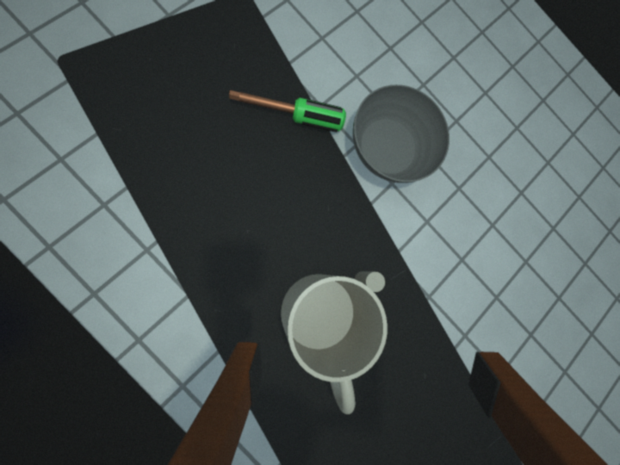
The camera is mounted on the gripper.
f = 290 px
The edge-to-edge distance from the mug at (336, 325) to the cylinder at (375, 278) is 9 mm.
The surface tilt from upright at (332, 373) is 1°.
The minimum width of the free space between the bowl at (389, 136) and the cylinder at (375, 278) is 87 mm.
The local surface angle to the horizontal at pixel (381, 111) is 51°.
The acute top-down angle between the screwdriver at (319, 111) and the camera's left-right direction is 9°.
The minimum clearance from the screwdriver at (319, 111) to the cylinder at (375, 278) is 146 mm.
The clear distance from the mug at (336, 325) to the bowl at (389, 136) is 103 mm.
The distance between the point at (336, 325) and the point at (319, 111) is 211 mm.
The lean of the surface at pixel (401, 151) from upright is 90°.
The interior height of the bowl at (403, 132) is 33 mm.
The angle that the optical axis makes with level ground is 79°.
